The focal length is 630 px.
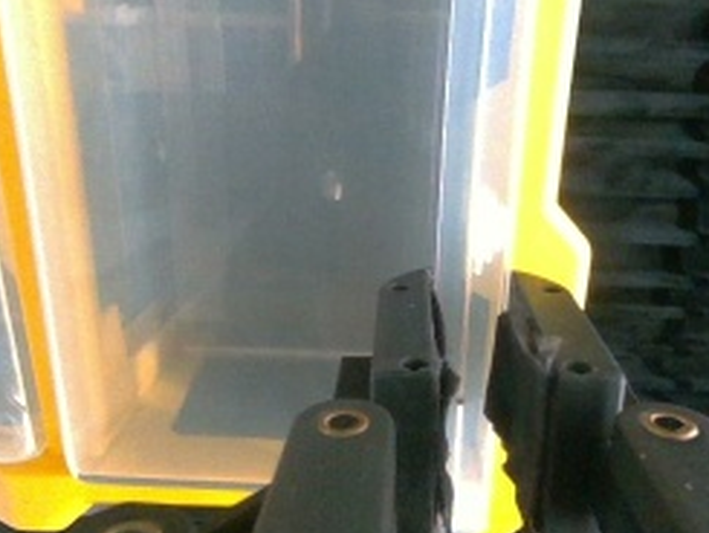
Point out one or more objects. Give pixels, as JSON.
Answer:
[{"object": "drawer", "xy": [259, 163]}]

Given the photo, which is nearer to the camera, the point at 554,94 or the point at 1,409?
the point at 554,94

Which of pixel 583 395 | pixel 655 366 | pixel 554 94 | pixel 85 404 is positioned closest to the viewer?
pixel 583 395

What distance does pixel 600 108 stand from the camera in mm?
1990

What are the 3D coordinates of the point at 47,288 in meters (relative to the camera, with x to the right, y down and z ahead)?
(-0.060, 0.004, 0.129)

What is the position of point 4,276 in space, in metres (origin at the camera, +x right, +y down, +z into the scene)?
(-0.068, 0.002, 0.128)

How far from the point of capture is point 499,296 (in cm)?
9.6

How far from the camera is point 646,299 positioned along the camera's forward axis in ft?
7.12

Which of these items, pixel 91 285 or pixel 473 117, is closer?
pixel 473 117

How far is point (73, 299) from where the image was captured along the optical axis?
13.2cm

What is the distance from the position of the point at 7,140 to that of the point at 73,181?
16 mm

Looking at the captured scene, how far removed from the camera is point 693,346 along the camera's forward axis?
2244 millimetres

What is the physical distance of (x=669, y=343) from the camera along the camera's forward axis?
2253 mm

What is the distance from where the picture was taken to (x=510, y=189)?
0.09 meters

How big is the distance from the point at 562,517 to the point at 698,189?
2299mm

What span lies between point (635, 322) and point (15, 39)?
7.765 feet

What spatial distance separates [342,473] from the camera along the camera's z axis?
6.3cm

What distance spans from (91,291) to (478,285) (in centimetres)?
7.3
